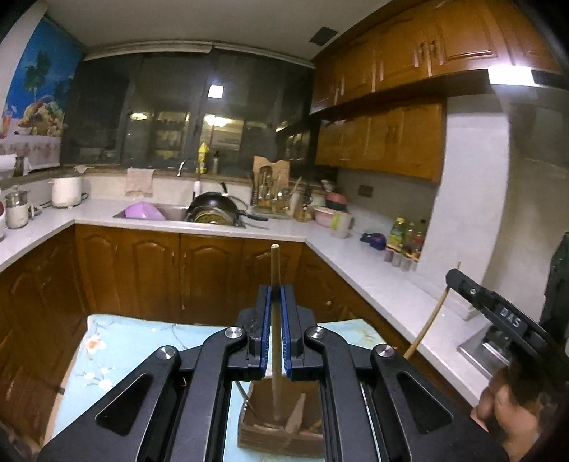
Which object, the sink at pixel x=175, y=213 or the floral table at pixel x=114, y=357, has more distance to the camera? sink
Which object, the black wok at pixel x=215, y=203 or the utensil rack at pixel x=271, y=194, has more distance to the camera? utensil rack
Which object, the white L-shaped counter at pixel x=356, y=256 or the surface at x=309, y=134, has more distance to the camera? surface at x=309, y=134
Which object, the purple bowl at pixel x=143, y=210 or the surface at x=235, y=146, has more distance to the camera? surface at x=235, y=146
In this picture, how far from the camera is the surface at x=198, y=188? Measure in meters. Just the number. 1.425
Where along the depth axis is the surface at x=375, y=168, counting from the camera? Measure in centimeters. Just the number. 113.2
